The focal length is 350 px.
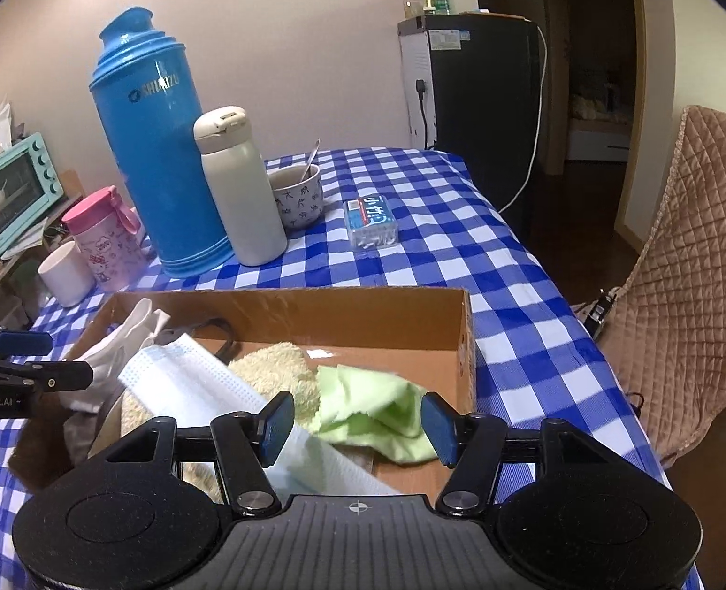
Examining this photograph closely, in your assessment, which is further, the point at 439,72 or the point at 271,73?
the point at 271,73

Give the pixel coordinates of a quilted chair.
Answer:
(682, 281)

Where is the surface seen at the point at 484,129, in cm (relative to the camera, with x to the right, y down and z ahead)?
(29.4, -40.7, 75.6)

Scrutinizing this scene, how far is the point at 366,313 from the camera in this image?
259 millimetres

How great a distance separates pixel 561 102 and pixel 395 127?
1797mm

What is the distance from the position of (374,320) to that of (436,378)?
0.208 ft

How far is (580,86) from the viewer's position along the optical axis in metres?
2.232

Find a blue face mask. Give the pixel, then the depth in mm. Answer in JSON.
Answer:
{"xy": [189, 379], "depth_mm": 163}

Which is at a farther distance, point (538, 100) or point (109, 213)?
point (538, 100)

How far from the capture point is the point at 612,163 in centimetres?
244.5

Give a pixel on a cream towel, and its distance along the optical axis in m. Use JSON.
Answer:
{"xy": [274, 366], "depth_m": 0.207}

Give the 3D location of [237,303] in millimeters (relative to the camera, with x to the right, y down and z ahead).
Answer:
(-103, 6, 276)

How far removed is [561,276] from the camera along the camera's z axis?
4.664ft

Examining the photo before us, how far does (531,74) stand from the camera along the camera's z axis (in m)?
0.677

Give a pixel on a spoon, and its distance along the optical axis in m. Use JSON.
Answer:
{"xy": [311, 159], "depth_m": 0.462}

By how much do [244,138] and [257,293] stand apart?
179 millimetres

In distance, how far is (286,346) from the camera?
0.756 ft

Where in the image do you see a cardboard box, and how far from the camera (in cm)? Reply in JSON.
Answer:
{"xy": [312, 314], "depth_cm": 27.0}

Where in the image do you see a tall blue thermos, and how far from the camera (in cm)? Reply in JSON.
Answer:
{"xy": [156, 149], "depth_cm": 32.5}

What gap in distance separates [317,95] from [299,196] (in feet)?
2.382

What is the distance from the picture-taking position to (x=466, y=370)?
0.650ft

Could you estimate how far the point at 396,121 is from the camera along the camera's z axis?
1.031m

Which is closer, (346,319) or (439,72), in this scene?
(346,319)
